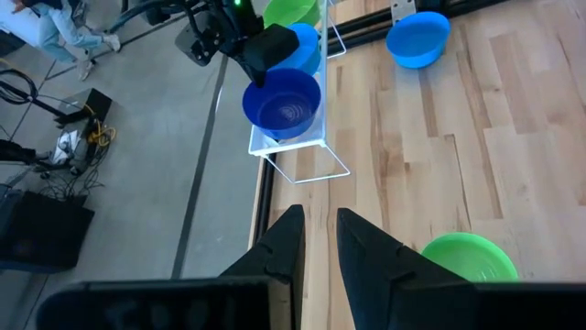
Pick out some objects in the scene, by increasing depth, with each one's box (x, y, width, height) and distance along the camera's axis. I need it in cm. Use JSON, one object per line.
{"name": "green bowl", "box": [421, 233, 97, 49], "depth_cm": 42.0}
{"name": "white dish rack", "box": [248, 0, 103, 183], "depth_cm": 49.6}

